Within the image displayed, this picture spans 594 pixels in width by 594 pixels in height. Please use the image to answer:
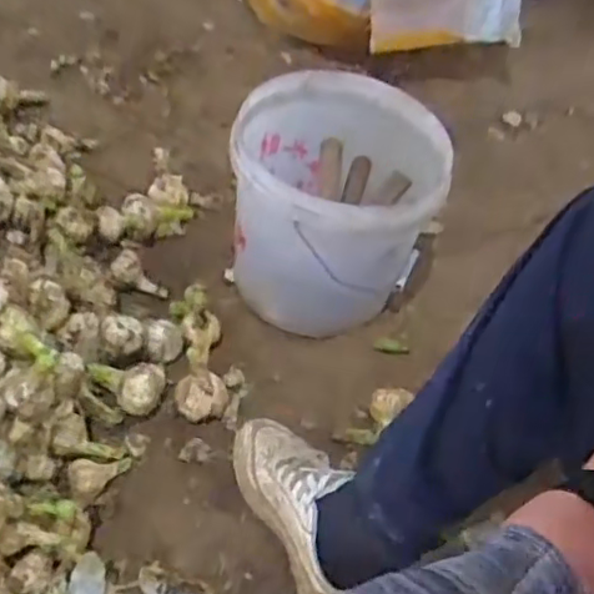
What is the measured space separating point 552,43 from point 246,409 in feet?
2.763

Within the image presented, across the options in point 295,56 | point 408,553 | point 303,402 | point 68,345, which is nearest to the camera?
point 408,553

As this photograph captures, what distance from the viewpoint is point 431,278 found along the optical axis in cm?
104.9

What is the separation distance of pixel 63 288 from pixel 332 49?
2.123 feet

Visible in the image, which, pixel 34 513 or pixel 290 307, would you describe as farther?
pixel 290 307

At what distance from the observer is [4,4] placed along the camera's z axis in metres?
1.247

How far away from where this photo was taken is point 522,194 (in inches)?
44.50

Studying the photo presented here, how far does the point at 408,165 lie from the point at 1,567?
0.656 metres

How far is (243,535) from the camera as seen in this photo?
0.719 metres

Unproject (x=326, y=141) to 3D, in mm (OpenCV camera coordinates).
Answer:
(36, -191, 945)

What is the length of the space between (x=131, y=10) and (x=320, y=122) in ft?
2.241

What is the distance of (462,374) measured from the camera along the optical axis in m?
0.604

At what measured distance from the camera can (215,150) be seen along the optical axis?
1.132 m

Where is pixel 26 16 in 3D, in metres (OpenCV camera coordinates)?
(-0.450, -0.460, 1.255)

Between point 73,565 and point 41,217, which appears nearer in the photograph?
point 73,565

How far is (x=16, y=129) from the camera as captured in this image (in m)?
1.068

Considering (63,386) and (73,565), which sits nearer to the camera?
(73,565)

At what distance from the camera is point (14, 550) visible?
0.650m

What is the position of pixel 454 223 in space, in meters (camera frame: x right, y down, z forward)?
(0.221, -0.099, 1.055)

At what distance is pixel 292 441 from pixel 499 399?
239 millimetres

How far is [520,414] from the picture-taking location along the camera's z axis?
60.2 centimetres

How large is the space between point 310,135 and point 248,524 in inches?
19.11

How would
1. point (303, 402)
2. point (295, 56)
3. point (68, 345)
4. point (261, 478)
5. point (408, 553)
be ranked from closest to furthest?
1. point (408, 553)
2. point (261, 478)
3. point (68, 345)
4. point (303, 402)
5. point (295, 56)
